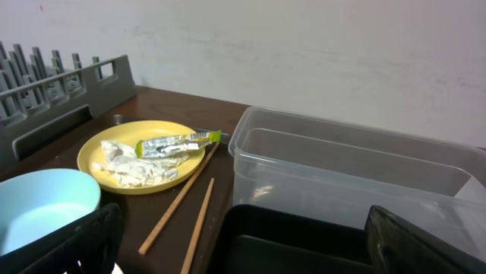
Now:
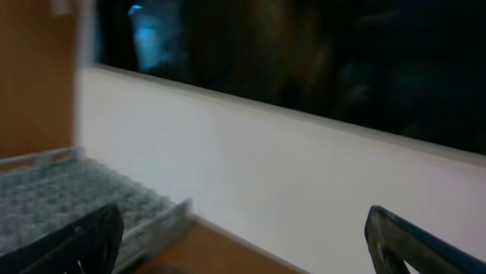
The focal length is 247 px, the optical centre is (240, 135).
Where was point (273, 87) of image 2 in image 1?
out of view
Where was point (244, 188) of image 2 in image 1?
[186, 33]
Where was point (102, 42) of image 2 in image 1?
out of view
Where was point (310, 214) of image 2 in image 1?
[261, 42]
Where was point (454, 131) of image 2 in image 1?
out of view
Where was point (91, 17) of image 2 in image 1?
out of view
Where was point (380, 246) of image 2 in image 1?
on the gripper
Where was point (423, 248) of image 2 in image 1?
on the gripper
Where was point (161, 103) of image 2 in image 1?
out of view
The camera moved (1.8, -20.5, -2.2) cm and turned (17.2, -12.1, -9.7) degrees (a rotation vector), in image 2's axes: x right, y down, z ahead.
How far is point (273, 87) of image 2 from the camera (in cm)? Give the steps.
Same point in image 1: out of view, so can't triangulate
Depth ≈ 63.1 cm
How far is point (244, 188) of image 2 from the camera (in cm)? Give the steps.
Same point in image 1: (186, 33)
Lens distortion: small
Without the rotation = (186, 33) rotated by (-17.2, 12.1, 9.7) degrees = (251, 111)
Shift in y = 111 - 188 = -77 px
Pixels from centre = 111 - 135 = -24 px
Depth = (focal length × move down - pixels from centre × move ahead) / shift = (247 × (-20.5) - (-24) × (-2.2)) / (-77) = (-5063.5 - 52.8) / (-77) = -5116.3 / (-77) = 66.4 cm
